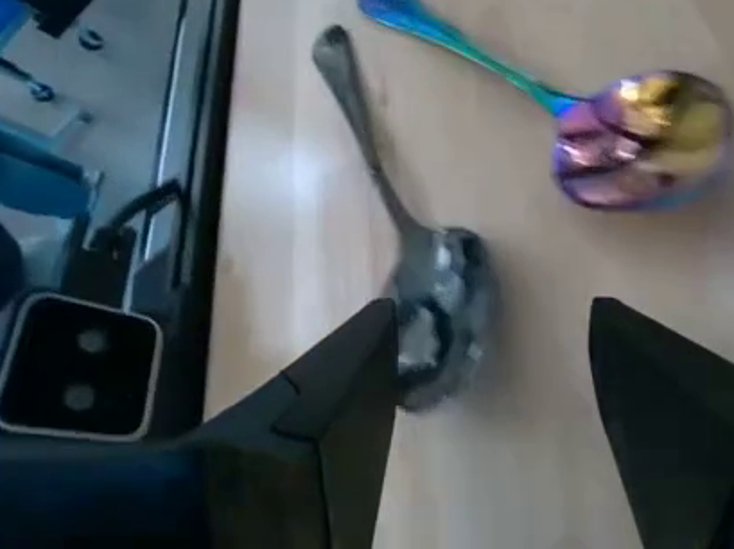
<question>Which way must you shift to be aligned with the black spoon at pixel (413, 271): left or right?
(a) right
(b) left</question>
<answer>(b)</answer>
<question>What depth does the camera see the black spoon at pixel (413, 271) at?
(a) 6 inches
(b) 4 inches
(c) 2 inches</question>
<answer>(a)</answer>
